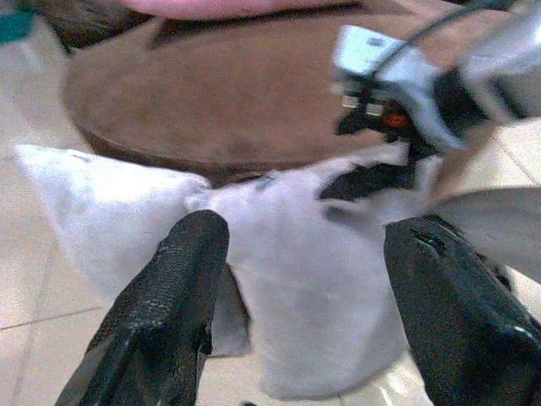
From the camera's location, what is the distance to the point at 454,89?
0.231 m

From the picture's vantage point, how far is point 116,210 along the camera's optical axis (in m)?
0.389

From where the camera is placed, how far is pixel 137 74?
1.599ft

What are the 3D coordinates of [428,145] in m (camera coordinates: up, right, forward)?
(0.045, 0.124, 0.270)

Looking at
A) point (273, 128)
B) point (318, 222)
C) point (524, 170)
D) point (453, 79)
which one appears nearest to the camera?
point (453, 79)

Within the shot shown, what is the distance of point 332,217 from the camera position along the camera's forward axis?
13.34 inches

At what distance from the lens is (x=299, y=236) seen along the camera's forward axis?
34.5 centimetres

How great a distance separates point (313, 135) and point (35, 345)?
692mm

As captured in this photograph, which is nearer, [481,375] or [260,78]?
[481,375]

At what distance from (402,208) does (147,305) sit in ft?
1.032

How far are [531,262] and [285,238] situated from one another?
22.9cm

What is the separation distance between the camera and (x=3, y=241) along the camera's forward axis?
87.1 centimetres

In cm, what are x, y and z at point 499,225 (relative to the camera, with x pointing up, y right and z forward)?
(-2.2, 22.4, 33.6)

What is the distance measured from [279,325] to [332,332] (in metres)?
0.067

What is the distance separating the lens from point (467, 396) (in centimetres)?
6.3

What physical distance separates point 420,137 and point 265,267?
0.199m

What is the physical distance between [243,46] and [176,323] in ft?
1.555

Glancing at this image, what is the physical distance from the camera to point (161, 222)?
387 millimetres

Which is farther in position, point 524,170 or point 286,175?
point 524,170

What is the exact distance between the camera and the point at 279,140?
0.419 meters

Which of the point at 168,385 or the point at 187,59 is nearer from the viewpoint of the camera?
the point at 168,385

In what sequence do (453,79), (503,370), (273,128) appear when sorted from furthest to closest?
1. (273,128)
2. (453,79)
3. (503,370)

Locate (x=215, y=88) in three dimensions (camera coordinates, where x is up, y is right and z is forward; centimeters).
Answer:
(14.5, -6.9, 44.5)
